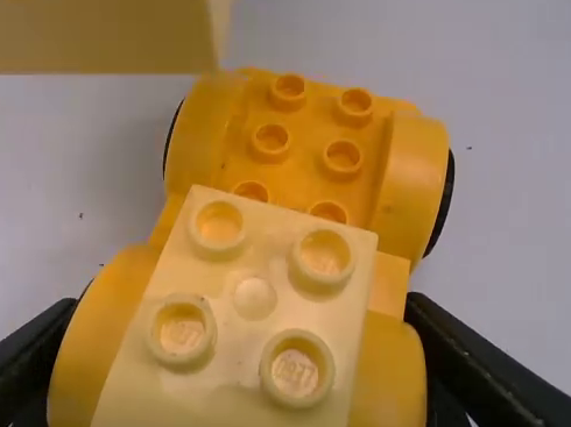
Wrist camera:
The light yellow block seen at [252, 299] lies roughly 3.1 cm from the fingertips.
